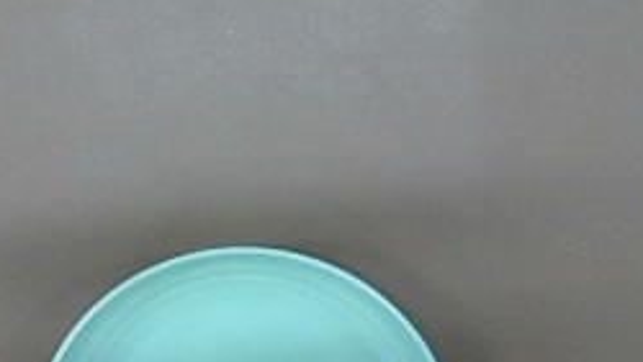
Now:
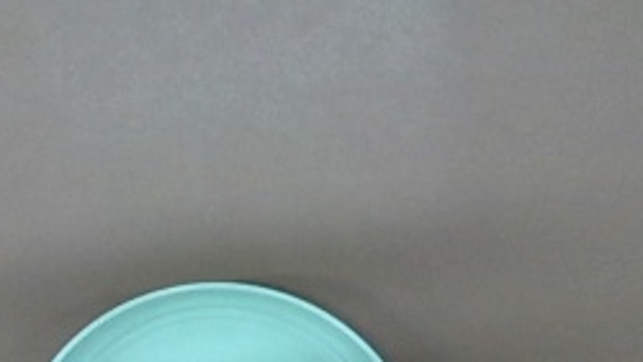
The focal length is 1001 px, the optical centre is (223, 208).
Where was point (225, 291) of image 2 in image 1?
[255, 256]
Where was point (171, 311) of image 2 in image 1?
[199, 276]
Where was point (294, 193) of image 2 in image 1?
[328, 157]
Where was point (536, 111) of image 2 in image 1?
[580, 76]
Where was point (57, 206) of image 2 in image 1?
[83, 166]
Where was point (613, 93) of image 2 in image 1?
out of view
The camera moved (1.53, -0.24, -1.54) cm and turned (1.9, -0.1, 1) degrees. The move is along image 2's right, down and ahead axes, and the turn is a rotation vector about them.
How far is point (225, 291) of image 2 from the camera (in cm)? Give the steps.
Same point in image 1: (255, 256)
Lens distortion: small
Corrected for the turn = (255, 256) rotated by (-1.9, 0.1, -1) degrees = (258, 289)
Parallax in x = 258 − 225 = 33 px
Pixels from centre = 258 − 223 = 35 px
Depth = (focal length × move right − pixels from centre × move ahead) / parallax = (1001 × 1.53 − 35 × (-1.54)) / 33 = (1531.53 − (-53.9)) / 33 = 1585.43 / 33 = 48.0 cm
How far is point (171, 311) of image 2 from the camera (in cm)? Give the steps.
Same point in image 1: (199, 276)
Lens distortion: small
Corrected for the turn = (199, 276) rotated by (-1.9, 0.1, -1) degrees = (202, 310)
Parallax in x = 202 − 171 = 31 px
Pixels from centre = 202 − 223 = -21 px
Depth = (focal length × move right − pixels from centre × move ahead) / parallax = (1001 × 1.53 − (-21) × (-1.54)) / 31 = (1531.53 − 32.34) / 31 = 1499.19 / 31 = 48.4 cm
